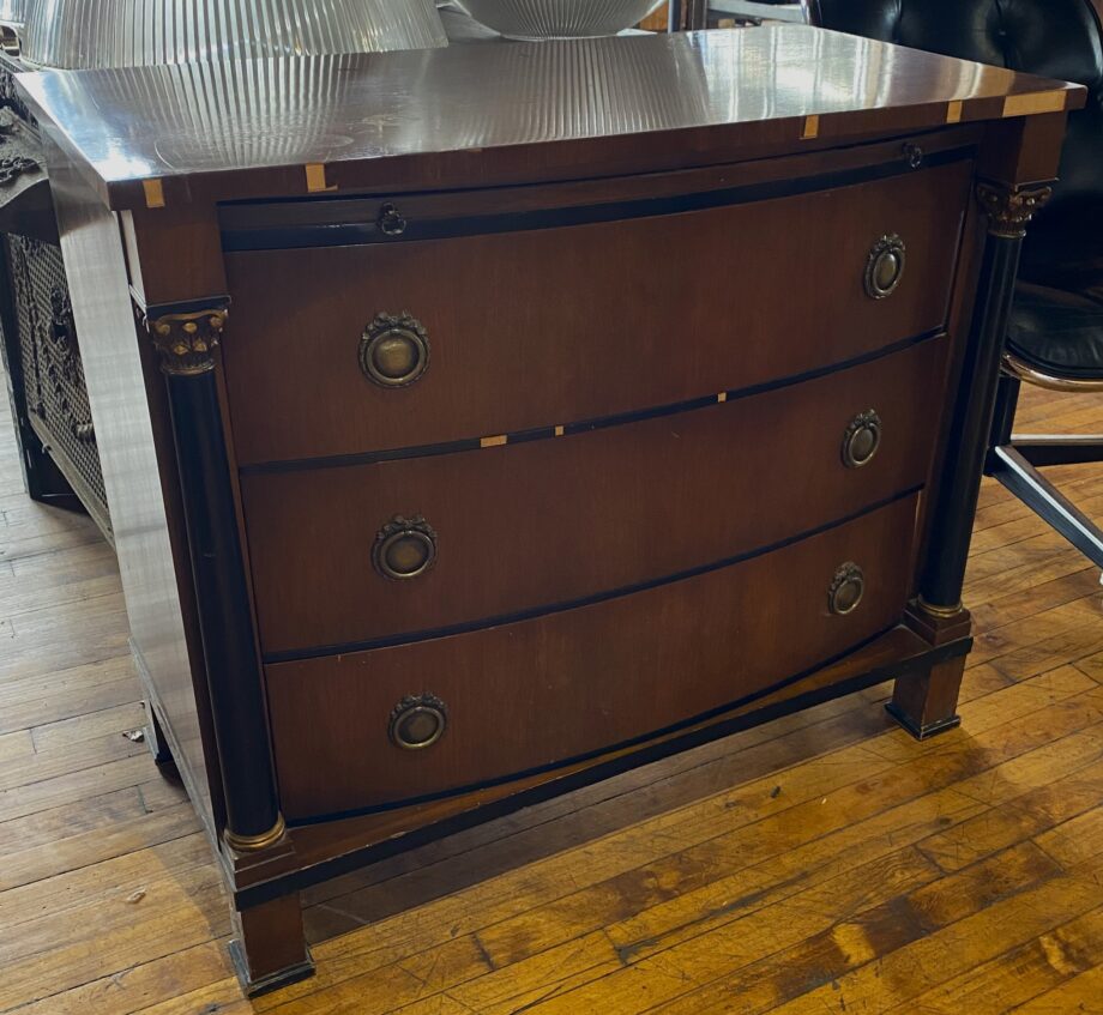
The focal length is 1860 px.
(1) Please estimate the real-world length of the top drawer at (577, 315), taking its longest visible dimension. Tell me briefly.
Solution: Best guess, 2.0 feet.
(2) i need the depth for the top drawer at (577, 315)
Tell me briefly.
Solution: Looks like 5.0 feet.
(3) Can I get the width of the wooden chest of drawers? Tell me briefly.
Solution: Roughly 2.8 feet.
(4) How long is the middle drawer at (577, 506) in actual size? Tell me briefly.
Solution: Approximately 2.0 feet.
